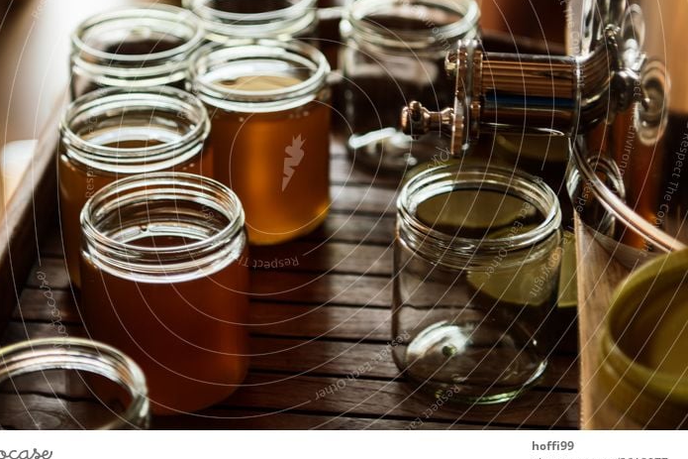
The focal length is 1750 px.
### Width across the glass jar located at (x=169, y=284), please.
3.2 inches

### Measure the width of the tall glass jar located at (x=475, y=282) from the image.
3.2 inches

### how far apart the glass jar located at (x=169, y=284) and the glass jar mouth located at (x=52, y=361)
2.6 inches

